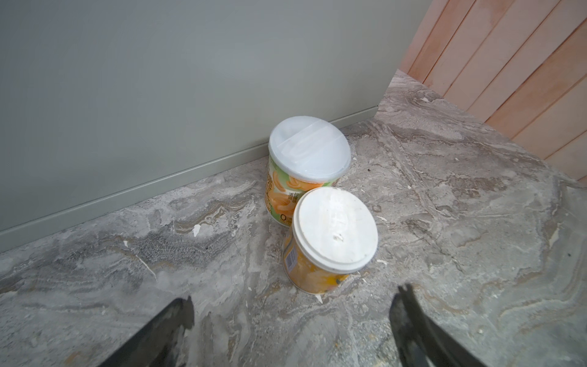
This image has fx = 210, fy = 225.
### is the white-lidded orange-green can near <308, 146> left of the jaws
No.

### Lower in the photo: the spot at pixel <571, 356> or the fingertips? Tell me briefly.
The spot at pixel <571, 356> is lower in the photo.

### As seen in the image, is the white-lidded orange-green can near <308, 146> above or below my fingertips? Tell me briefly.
In the image, the white-lidded orange-green can near <308, 146> is above the fingertips.

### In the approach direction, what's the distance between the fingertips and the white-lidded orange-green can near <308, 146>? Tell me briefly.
11.7 cm more.

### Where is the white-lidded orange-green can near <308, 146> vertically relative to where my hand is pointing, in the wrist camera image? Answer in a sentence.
Go 3.8 cm up.

